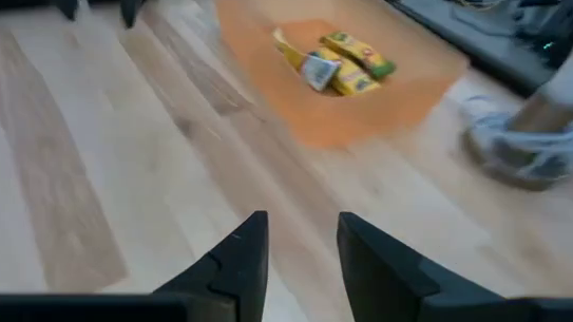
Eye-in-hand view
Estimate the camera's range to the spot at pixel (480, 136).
Depth: 35.7cm.
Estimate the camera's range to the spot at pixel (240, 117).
Depth: 34.9cm.
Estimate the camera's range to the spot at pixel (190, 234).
Depth: 25.3cm.
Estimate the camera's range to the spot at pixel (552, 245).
Depth: 29.8cm.
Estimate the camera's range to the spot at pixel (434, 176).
Depth: 33.3cm.
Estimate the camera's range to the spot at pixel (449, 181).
Depth: 33.2cm.
